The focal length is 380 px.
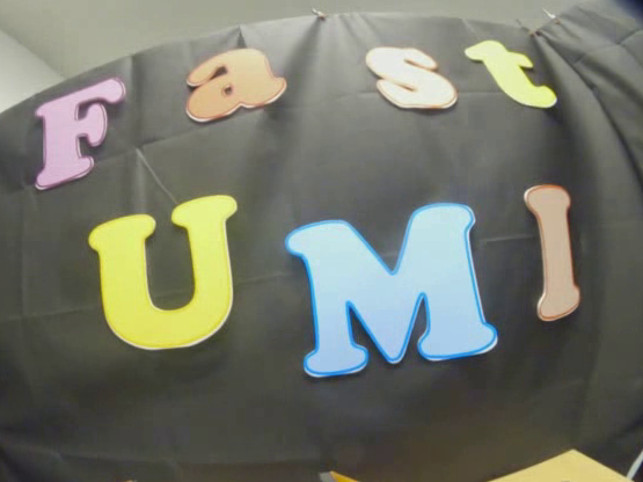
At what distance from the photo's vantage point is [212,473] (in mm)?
581

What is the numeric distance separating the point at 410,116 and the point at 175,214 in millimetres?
563

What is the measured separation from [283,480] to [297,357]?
0.982ft

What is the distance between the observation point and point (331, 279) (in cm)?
68.4

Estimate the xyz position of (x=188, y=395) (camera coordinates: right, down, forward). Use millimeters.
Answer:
(-249, 335, 618)

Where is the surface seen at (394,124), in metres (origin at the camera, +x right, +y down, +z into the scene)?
(0.171, -0.293, 0.775)

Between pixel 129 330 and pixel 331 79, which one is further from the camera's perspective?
pixel 331 79

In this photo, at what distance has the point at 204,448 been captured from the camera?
593 mm

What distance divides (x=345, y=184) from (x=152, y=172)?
0.408 m

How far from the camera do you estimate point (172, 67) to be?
81.1 centimetres

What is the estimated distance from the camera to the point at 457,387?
67.8 cm

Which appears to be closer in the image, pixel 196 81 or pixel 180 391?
pixel 180 391

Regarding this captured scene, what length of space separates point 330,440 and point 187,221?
0.571 metres

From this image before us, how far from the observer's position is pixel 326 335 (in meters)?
0.661

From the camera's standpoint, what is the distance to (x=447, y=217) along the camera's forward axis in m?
0.733

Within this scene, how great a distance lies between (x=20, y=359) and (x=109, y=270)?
0.379 metres

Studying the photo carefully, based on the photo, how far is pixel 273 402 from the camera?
24.90 inches

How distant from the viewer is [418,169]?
0.756 meters

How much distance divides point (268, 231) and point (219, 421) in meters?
0.431

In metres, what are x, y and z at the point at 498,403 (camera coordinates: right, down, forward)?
(0.418, 0.365, 0.683)
